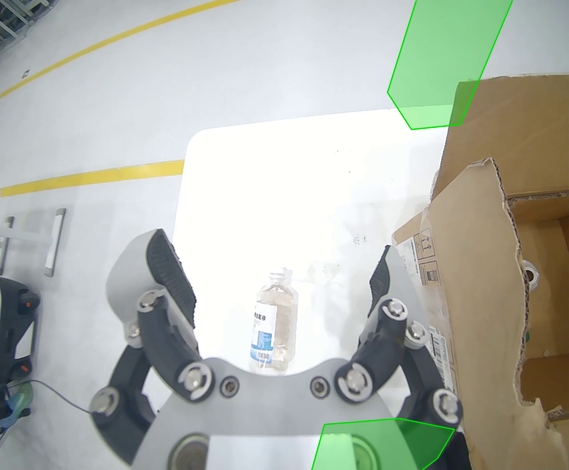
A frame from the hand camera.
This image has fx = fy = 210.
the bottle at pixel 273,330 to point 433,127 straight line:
0.49 m
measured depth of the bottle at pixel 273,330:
0.34 m
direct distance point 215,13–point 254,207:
1.99 m
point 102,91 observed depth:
1.61 m
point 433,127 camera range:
0.41 m
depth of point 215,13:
1.51 m
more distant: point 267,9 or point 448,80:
Point 267,9
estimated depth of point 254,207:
0.46 m
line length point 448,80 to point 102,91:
2.42 m
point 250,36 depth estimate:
1.38 m
